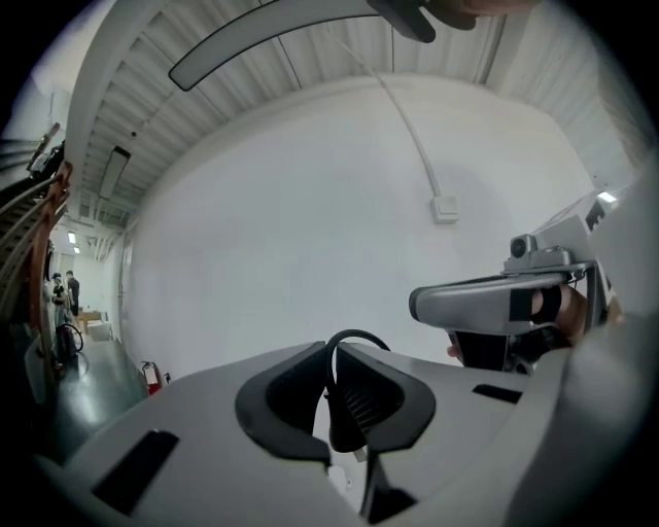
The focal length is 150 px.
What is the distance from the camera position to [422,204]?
502mm

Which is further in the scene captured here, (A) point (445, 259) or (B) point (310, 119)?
(B) point (310, 119)

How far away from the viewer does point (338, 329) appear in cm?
51.2

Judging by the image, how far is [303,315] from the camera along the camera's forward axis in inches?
21.43

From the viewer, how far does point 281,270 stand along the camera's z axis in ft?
1.923

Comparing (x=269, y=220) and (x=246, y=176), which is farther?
(x=246, y=176)

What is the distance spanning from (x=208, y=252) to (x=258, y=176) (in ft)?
1.577

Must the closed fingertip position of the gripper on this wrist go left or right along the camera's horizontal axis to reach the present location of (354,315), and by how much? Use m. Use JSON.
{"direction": "right", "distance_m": 0.072}

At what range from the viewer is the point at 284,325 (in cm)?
55.5

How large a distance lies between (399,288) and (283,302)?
0.416 metres

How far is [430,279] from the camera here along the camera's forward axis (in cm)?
46.7

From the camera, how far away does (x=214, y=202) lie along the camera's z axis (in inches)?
29.58

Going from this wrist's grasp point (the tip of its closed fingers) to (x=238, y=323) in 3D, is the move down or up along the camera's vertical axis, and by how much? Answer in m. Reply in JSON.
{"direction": "down", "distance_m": 0.211}

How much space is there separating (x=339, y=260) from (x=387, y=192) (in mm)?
315

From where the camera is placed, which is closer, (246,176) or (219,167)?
(246,176)

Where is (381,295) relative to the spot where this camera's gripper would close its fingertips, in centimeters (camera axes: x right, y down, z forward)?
(15.9, 5.2, 38.6)

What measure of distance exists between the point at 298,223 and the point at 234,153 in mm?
766

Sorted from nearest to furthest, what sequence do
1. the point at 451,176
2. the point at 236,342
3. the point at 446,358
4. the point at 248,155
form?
the point at 446,358, the point at 451,176, the point at 236,342, the point at 248,155

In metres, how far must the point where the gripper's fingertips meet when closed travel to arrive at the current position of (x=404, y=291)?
0.440

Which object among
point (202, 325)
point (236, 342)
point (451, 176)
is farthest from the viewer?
point (202, 325)

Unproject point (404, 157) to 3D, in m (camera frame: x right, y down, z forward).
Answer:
(0.304, -0.442, 0.539)

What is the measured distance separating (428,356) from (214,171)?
1.501m

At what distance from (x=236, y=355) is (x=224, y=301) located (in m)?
0.261

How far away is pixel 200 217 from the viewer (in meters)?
0.768

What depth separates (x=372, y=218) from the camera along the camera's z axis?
536 millimetres

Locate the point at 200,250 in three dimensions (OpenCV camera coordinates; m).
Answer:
(-0.736, -0.076, 0.727)

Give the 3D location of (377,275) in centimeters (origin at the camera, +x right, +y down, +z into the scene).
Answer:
(15.5, 3.8, 50.7)
